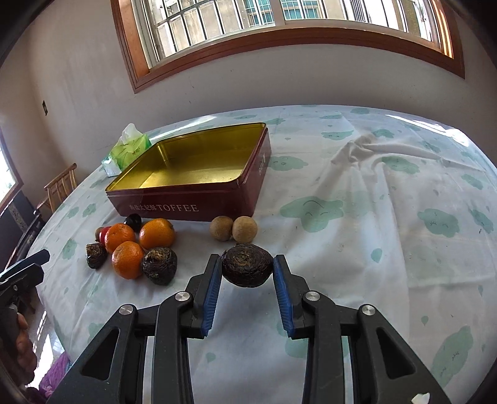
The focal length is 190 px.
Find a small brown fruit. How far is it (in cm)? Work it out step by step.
Location: (244, 226)
Edge pixels: (232, 229), (257, 229)
Size in the image = 257 - 232 = 25 px
Physical size ≈ 2.3 cm
Distance = focal length × physical size / size in the image = 190 × 2.3 / 25 = 17.5 cm
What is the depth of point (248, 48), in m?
0.50
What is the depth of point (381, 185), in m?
0.19
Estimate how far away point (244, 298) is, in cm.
13.9
